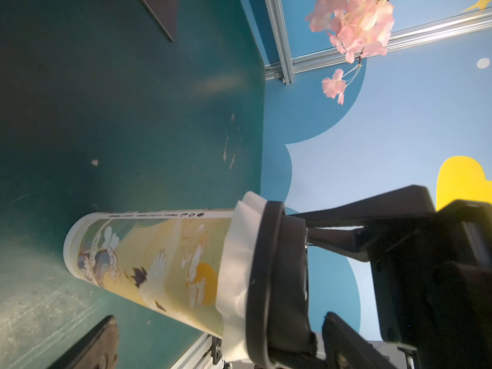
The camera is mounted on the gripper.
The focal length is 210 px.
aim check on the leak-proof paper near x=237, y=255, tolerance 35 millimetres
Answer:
Yep
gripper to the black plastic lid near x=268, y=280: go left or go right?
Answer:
Right
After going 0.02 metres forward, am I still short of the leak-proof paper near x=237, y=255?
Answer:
Nope
